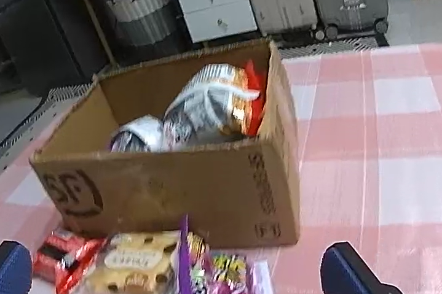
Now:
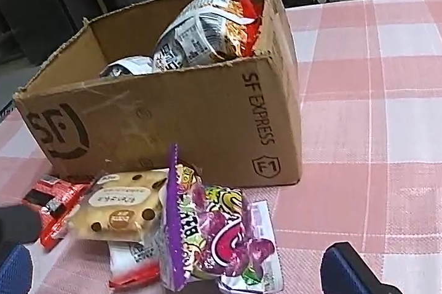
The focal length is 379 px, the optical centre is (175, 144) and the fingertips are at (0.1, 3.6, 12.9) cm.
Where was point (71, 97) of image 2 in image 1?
[87, 165]
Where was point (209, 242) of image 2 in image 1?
out of view
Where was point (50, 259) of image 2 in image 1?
out of view
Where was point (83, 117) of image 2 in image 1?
[98, 183]
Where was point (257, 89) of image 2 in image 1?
[261, 168]
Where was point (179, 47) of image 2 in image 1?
[188, 120]
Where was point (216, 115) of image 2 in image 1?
[223, 188]
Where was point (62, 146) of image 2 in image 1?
[76, 206]
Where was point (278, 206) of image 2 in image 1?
[278, 265]
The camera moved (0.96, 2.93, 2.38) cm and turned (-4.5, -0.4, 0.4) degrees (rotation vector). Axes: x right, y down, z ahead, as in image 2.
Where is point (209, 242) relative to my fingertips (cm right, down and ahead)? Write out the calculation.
Same point in image 1: out of view, so can't triangulate
Depth ≈ 18.9 cm
Right of the camera = (x − centre x) × depth / focal length = (209 − 175) × 18.9 / 379 = 1.7 cm
Down from the camera = (y − centre y) × depth / focal length = (242 − 144) × 18.9 / 379 = 4.9 cm
From the fingertips = (right, down, depth) − fingertips = (1.7, 4.9, 18.9) − (0.1, 3.6, 12.9) = (1.6, 1.3, 6.0) cm
If I closed now, would that point be between the fingertips? no
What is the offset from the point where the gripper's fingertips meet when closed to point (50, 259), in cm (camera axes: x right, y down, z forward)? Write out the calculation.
Same point in image 1: out of view, so can't triangulate
Depth ≈ 30.3 cm
Right of the camera ≈ -10.8 cm
Down from the camera ≈ 10.0 cm
From the fingertips = (right, down, depth) − fingertips = (-10.8, 10.0, 30.3) − (0.1, 3.6, 12.9) = (-10.9, 6.4, 17.4) cm
If I closed now, would that point be between the fingertips? no
